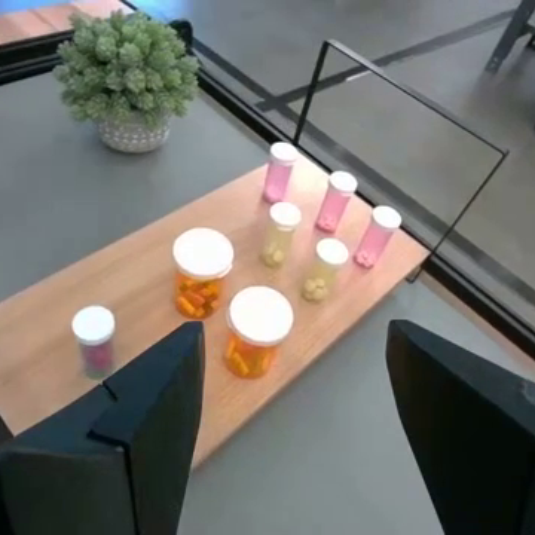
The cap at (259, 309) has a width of 2 inches.
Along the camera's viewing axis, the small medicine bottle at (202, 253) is 14 inches out.
